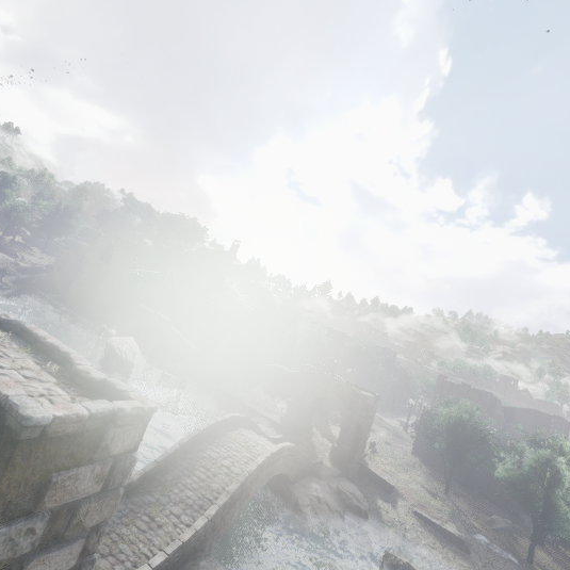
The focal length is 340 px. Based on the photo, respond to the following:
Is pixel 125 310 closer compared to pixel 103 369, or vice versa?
pixel 103 369

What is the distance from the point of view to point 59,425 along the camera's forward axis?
496cm

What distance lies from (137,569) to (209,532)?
3.72m

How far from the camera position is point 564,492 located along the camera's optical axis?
28150mm

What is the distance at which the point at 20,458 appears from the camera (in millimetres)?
4605

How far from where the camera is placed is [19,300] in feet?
138

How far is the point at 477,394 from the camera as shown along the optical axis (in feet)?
238

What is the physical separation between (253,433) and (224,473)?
18.2 feet

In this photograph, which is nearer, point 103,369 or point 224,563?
point 224,563

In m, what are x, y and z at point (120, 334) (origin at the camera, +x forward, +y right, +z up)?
(42.99, -21.19, -6.26)

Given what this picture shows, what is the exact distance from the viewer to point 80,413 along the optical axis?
205 inches

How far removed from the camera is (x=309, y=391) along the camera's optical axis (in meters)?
34.6

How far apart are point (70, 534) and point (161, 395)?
96.0 ft

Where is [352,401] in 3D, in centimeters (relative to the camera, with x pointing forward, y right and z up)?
(3262, 602, -1063)

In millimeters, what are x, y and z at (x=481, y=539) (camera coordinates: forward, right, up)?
(28622, 14952, -19549)

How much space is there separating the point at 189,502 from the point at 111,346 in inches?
840

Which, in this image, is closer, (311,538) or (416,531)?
(311,538)

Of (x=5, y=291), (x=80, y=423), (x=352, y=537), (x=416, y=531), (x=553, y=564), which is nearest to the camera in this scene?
(x=80, y=423)

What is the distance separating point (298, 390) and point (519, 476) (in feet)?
60.7

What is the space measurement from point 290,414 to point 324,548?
45.2 feet

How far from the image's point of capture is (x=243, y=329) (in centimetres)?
4286

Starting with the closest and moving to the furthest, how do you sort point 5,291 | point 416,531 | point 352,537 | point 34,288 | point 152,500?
point 152,500 < point 352,537 < point 416,531 < point 5,291 < point 34,288

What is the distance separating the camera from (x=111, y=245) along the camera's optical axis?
4775 centimetres
